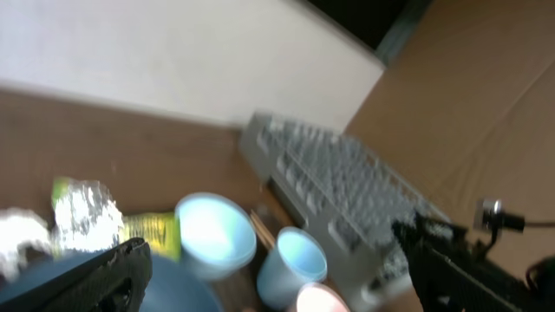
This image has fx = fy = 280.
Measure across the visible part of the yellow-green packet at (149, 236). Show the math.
Actual size ~ 6.6 cm
Endpoints: (119, 236), (179, 236)
Size in pixels = 179 - 119 = 60 px
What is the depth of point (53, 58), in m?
0.49
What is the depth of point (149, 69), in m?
0.59
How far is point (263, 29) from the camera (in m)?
0.67
